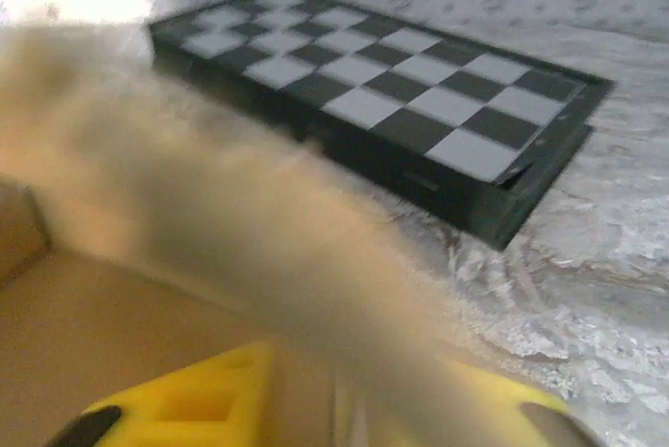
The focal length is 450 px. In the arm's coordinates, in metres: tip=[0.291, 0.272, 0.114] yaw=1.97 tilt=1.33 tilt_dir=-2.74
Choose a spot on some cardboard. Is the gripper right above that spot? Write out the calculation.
Cardboard: pixel (67, 324)
Where the gripper would land: below the picture
Gap right in the picture: about -0.121 m
Gap up in the picture: about 0.074 m
Picture right, in the arm's axes = (cos(yaw), sin(yaw)) = (cos(1.97), sin(1.97)) = (-0.389, 0.921)
Picture up, in the arm's axes = (-sin(yaw), cos(yaw)) = (-0.921, -0.389)
Move = gap right * picture right + gap up * picture up = -0.121 * (-0.389, 0.921) + 0.074 * (-0.921, -0.389) = (-0.021, -0.140) m
New position = tip + move = (0.291, 0.272) + (-0.021, -0.140) = (0.270, 0.132) m
Distance to move = sqrt((-0.021)^2 + (-0.140)^2) = 0.142 m
Lined up (within 0.02 m)? 0.142 >= 0.02, so no
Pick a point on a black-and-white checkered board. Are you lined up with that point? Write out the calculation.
Black-and-white checkered board: pixel (466, 106)
Where the gripper would land: below the picture
Gap right in the picture: about 0.100 m
Gap up in the picture: about 0.218 m
Picture right, in the arm's axes = (cos(yaw), sin(yaw)) = (cos(1.97), sin(1.97)) = (-0.389, 0.921)
Picture up, in the arm's axes = (-sin(yaw), cos(yaw)) = (-0.921, -0.389)
Move = gap right * picture right + gap up * picture up = 0.100 * (-0.389, 0.921) + 0.218 * (-0.921, -0.389) = (-0.240, 0.007) m
New position = tip + move = (0.291, 0.272) + (-0.240, 0.007) = (0.051, 0.279) m
Distance to move = sqrt((-0.240)^2 + 0.007^2) = 0.240 m
Lined up (within 0.02 m)? 0.240 >= 0.02, so no
